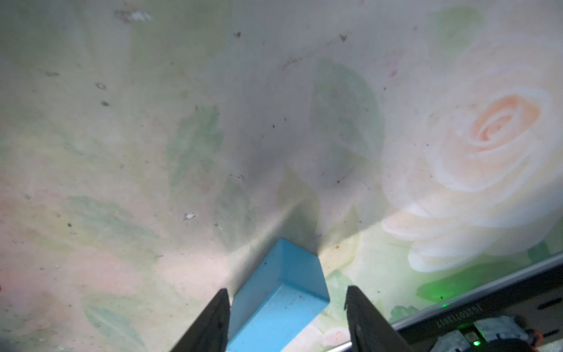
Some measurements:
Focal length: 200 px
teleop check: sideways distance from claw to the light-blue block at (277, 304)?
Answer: 0.1 inches left
